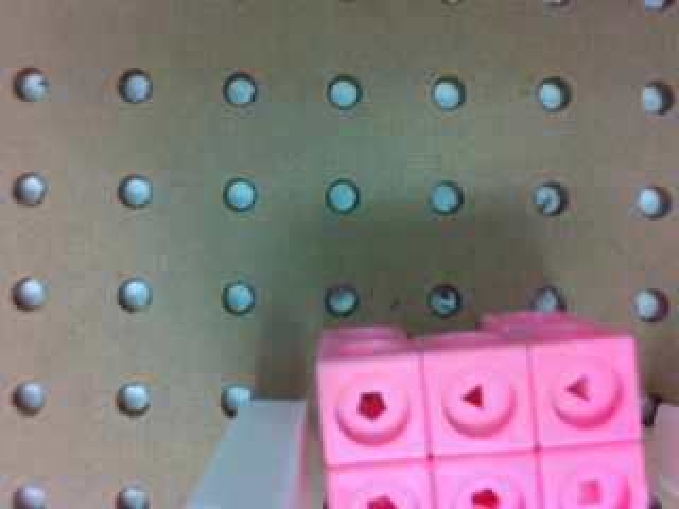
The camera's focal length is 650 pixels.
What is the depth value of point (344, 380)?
about 4.7 in

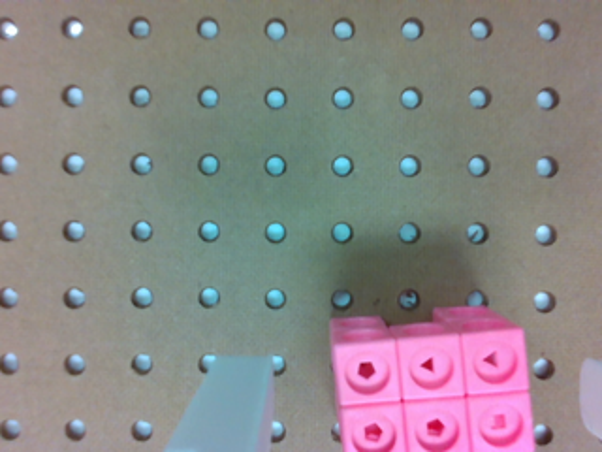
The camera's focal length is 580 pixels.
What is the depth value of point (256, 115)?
about 8.5 in

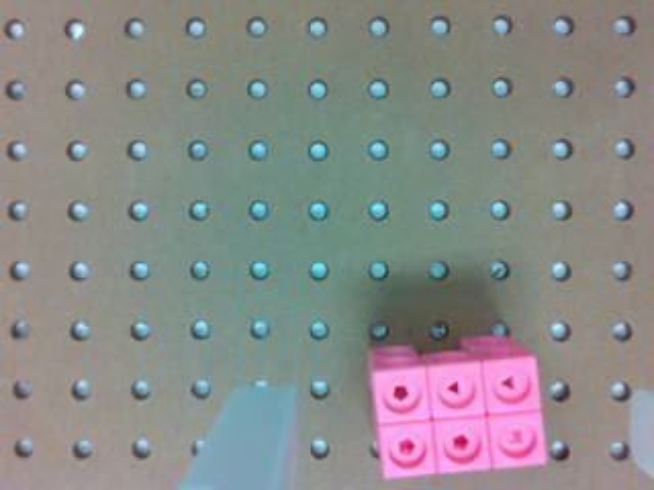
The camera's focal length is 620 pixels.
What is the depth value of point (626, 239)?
about 10.3 in

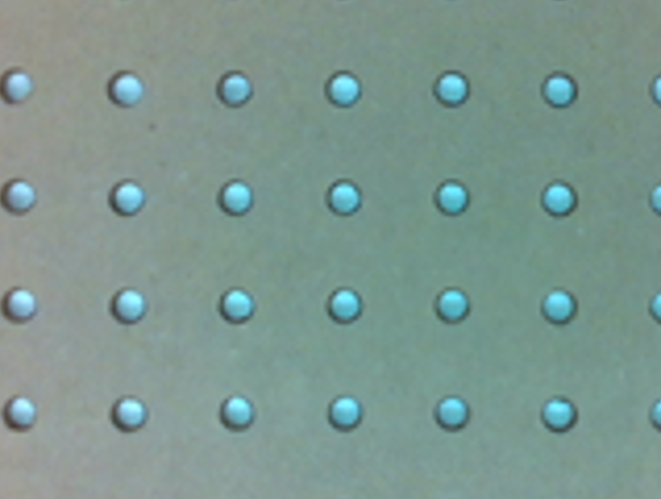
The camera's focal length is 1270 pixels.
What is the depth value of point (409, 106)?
about 11.7 in

